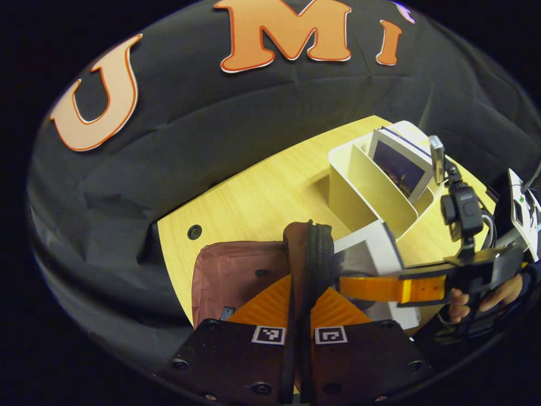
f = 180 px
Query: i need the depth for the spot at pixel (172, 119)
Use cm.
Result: 32.3
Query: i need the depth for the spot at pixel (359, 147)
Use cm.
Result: 37.9
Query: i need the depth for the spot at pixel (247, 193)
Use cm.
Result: 57.7
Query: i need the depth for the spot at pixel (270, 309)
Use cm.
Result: 9.0
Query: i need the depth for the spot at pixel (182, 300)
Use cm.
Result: 40.3
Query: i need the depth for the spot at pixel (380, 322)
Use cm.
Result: 5.8
